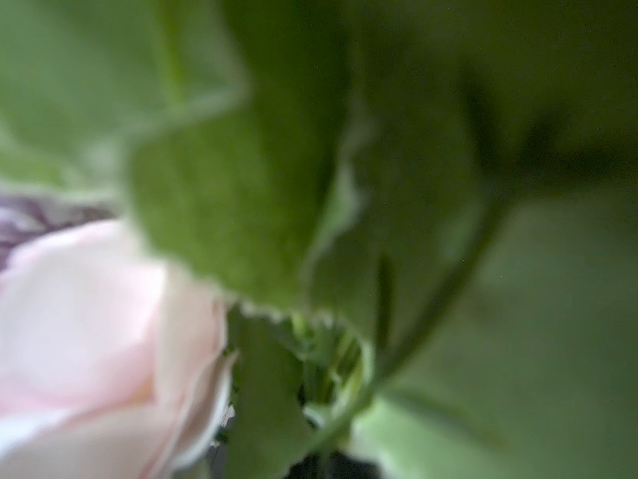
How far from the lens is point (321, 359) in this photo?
8.8 centimetres

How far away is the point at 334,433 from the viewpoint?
6.8 cm

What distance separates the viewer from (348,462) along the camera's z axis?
0.196 ft

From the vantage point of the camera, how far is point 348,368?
0.09 metres

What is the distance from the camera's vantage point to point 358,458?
0.06m

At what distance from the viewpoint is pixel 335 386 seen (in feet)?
0.28

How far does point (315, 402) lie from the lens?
77 millimetres

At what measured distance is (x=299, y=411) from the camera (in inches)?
4.37
